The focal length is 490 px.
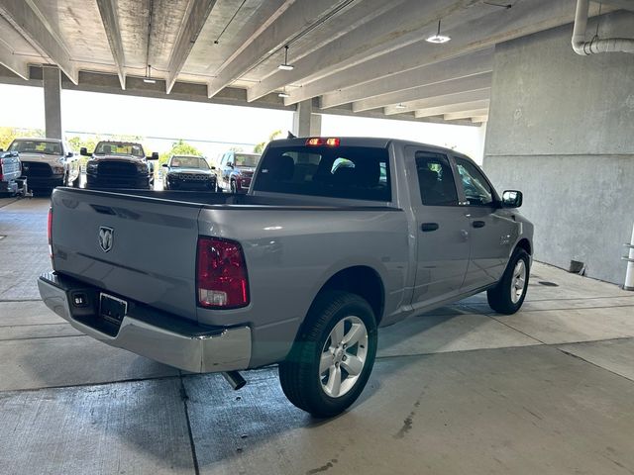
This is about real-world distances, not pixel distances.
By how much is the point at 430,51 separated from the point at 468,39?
241cm

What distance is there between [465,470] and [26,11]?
15074 millimetres

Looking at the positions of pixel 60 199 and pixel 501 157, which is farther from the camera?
pixel 501 157

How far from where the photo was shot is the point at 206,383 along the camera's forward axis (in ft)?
12.1

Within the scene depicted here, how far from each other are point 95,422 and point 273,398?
3.81 ft

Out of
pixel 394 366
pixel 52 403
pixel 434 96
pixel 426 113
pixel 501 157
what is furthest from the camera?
pixel 426 113

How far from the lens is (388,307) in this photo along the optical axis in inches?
143

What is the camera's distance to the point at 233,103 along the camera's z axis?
87.9 feet

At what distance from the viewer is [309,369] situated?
9.66ft

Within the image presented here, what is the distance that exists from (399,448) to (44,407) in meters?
2.28

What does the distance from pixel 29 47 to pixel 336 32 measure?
13.5 metres

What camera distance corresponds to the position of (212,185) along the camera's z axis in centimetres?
1775

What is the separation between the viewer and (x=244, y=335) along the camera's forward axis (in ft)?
8.29

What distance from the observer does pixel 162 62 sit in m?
20.3

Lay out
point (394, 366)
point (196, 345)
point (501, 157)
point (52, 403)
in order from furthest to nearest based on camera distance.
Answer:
point (501, 157) > point (394, 366) > point (52, 403) > point (196, 345)

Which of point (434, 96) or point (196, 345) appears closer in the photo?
point (196, 345)

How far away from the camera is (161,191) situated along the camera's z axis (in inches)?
184

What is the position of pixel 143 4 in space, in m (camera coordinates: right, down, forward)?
(-4.49, -6.02, 12.70)

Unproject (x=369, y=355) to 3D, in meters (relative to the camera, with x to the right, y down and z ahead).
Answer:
(0.37, 0.83, 3.46)

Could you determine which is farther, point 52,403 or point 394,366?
point 394,366

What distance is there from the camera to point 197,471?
2623mm

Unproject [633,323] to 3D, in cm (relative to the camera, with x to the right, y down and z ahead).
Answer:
(381, 103, 593)

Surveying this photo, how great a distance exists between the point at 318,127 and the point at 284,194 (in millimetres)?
25469
